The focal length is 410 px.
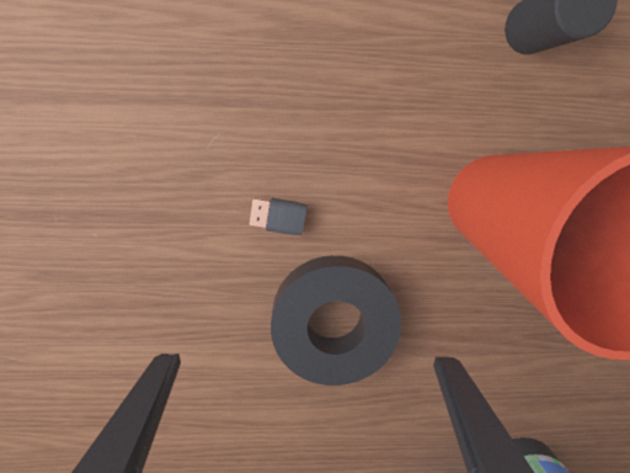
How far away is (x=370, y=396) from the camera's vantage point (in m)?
0.259

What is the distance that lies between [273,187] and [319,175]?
0.083 feet

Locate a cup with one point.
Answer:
(530, 222)

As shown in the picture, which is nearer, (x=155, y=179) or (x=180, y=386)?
(x=155, y=179)

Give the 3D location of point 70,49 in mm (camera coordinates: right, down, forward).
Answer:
(-118, -90, 200)

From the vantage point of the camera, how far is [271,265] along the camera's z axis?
0.234 metres

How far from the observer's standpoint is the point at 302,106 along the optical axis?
0.212 metres

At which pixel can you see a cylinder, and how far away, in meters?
[555,22], 0.170 meters

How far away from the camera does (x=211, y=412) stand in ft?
0.841

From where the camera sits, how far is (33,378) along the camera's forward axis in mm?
244

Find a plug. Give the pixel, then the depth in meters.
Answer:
[278, 216], 0.216 meters

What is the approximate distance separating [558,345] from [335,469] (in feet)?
0.533

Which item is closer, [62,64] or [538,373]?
[62,64]

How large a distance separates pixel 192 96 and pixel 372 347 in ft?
0.534

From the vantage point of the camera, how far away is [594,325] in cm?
14.9

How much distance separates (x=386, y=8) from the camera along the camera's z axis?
202 mm

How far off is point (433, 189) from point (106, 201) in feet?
0.578

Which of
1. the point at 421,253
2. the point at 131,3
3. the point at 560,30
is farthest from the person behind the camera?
the point at 421,253

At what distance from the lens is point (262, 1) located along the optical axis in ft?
0.653

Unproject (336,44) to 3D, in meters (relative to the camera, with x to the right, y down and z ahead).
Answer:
(0.011, -0.095, 0.206)
